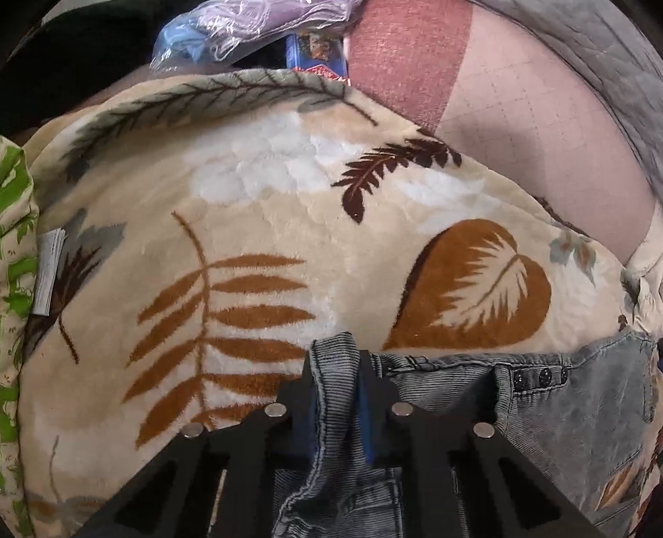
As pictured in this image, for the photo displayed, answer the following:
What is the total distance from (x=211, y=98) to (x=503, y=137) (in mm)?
282

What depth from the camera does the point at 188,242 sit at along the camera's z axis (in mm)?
138

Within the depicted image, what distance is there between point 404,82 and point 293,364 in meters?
0.270

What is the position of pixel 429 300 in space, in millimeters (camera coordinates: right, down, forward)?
(62, 19, 160)

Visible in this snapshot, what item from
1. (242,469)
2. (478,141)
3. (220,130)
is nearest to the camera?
(242,469)

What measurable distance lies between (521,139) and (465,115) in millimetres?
73

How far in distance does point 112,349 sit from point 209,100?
7.21 inches

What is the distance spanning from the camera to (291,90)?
0.602ft

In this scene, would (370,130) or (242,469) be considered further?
(370,130)

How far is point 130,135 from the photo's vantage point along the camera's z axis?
0.146 m

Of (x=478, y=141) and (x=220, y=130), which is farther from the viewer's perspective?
(x=478, y=141)

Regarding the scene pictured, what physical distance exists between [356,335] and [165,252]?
11.8cm

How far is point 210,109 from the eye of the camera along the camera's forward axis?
166 millimetres

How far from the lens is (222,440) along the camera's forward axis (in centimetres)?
6.2

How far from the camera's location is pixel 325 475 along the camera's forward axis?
0.088 metres

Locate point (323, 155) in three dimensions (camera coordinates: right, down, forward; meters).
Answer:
(-0.006, -0.088, 0.194)

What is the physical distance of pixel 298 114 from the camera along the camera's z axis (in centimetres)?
19.2

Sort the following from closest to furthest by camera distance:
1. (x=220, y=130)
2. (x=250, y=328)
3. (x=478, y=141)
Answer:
(x=250, y=328)
(x=220, y=130)
(x=478, y=141)

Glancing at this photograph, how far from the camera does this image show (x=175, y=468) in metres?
0.047

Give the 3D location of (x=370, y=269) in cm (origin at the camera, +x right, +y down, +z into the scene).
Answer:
(2.3, 0.0, 16.1)

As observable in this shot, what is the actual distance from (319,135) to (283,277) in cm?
12.5

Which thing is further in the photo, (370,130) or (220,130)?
(370,130)

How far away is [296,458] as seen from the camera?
61mm
